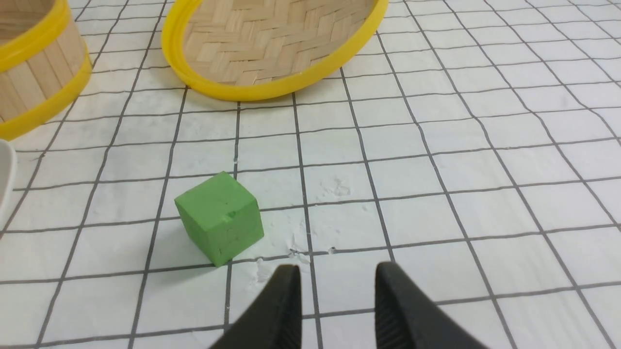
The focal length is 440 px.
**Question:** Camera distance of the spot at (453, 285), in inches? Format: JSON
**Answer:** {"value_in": 9.6}

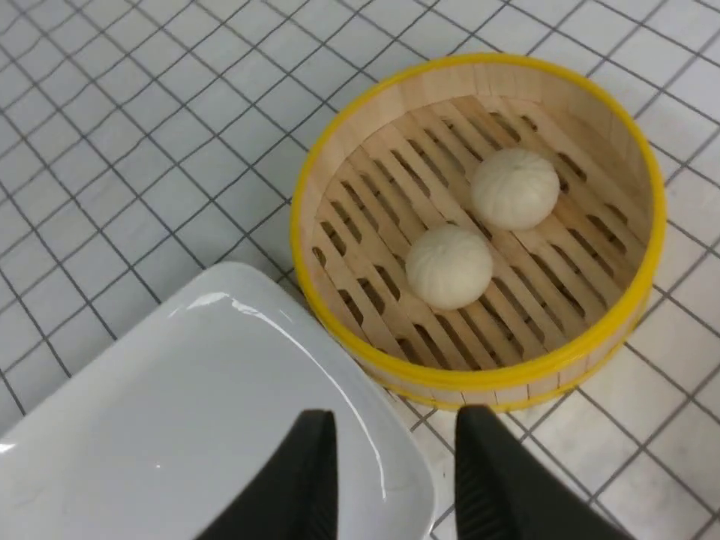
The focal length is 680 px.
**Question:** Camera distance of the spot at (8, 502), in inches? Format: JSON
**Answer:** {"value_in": 17.8}

